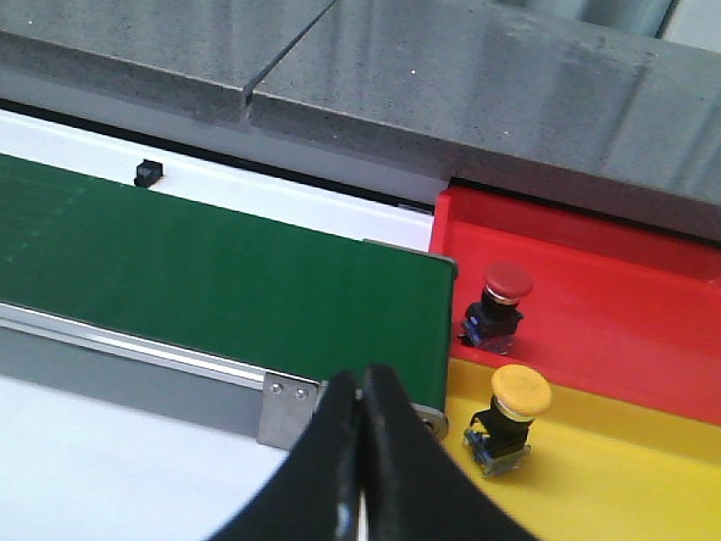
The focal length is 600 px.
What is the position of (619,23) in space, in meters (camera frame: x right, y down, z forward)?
(0.471, -0.450, 1.092)

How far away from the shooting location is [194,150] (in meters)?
0.663

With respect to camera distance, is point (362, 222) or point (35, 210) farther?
point (362, 222)

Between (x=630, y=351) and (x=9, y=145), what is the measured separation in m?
0.639

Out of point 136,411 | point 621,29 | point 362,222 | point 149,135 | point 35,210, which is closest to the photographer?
point 136,411

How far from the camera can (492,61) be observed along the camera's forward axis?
0.791 metres

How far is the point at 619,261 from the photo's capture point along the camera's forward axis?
0.636 metres

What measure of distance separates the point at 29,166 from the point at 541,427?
1.465ft

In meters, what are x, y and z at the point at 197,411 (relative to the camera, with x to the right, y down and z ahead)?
(-0.112, 0.096, 0.415)

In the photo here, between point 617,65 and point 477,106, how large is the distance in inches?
13.57

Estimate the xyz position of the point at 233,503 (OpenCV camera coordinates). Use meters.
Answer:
(-0.077, 0.141, 0.370)

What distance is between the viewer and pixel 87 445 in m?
0.383

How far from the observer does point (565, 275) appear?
0.604 meters

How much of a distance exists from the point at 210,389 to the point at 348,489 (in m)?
0.376

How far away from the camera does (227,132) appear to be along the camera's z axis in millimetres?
648

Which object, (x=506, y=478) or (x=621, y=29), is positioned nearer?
(x=506, y=478)

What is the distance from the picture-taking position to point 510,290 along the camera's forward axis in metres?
0.451

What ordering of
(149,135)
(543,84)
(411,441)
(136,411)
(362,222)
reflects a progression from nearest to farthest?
1. (411,441)
2. (136,411)
3. (362,222)
4. (149,135)
5. (543,84)

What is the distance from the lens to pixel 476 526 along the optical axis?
6.6 cm

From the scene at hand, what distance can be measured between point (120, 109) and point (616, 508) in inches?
23.34

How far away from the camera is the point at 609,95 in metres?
0.768

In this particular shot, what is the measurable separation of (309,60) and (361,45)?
10.4 cm

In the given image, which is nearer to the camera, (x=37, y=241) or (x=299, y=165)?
(x=37, y=241)
